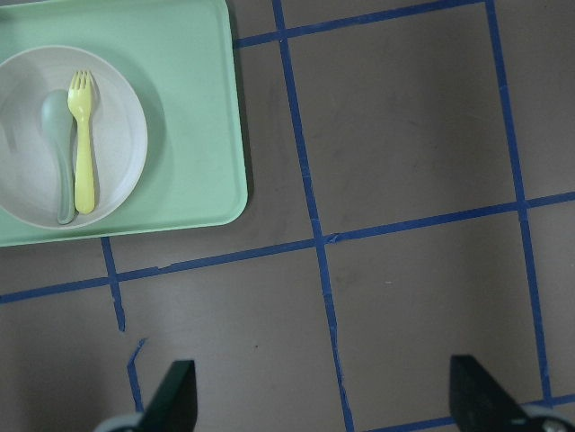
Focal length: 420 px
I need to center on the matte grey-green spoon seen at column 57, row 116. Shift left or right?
Left.
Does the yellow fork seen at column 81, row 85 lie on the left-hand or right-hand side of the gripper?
Left.
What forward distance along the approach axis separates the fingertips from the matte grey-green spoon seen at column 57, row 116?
320 millimeters.
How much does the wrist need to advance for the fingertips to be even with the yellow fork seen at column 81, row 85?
318 millimeters.
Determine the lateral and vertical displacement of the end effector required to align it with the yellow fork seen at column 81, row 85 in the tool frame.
245 millimeters left, 171 millimeters up.
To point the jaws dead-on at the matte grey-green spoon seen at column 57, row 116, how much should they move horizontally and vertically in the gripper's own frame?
276 millimeters left, 138 millimeters up.
